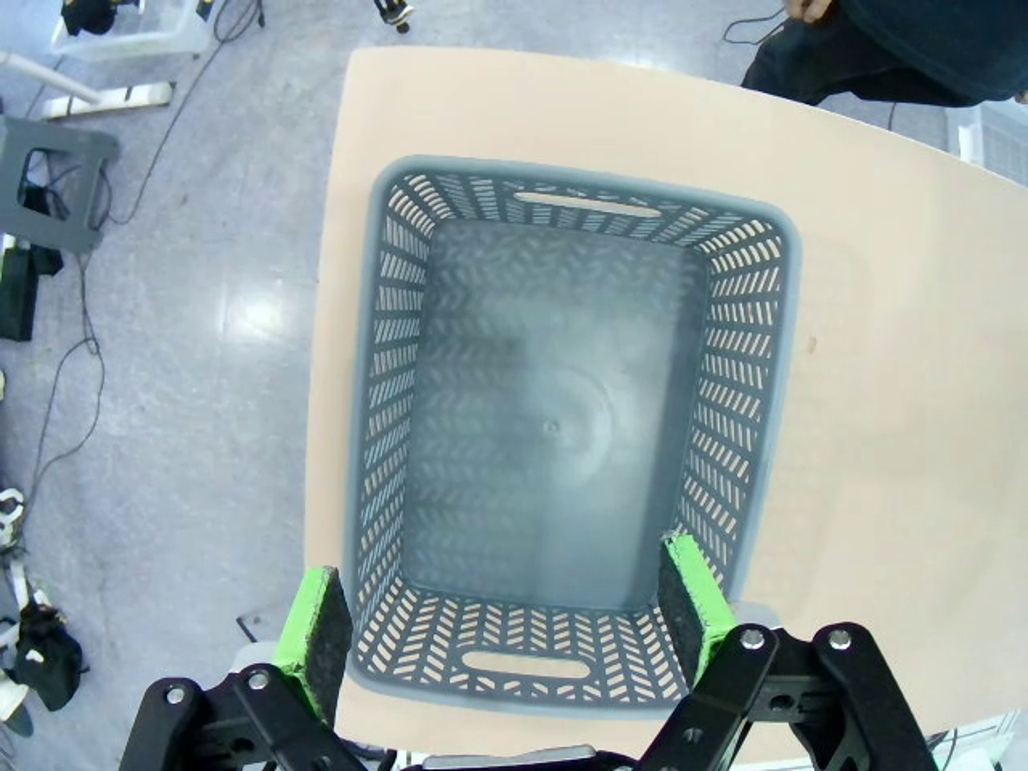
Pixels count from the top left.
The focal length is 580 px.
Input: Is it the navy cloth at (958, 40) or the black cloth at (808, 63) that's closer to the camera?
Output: The navy cloth is in front.
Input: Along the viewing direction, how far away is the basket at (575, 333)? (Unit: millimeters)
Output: I'd say 401 millimeters.
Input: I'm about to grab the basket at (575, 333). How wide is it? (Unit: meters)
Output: Best guess: 0.220 meters.
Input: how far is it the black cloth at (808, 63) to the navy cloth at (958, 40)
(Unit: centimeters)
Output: ~29.9 centimeters
